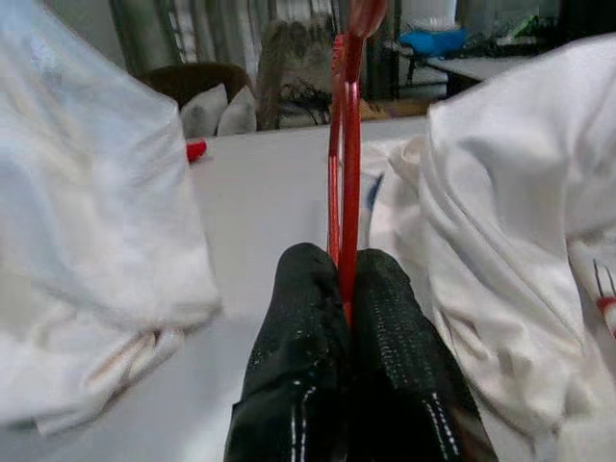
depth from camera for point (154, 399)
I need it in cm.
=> approx. 22.2 cm
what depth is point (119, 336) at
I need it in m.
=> approx. 0.223 m
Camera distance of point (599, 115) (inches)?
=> approx. 7.7 in
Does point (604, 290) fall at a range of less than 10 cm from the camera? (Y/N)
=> N
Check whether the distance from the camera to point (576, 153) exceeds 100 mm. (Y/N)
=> Y
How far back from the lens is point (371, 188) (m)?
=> approx. 0.440 m
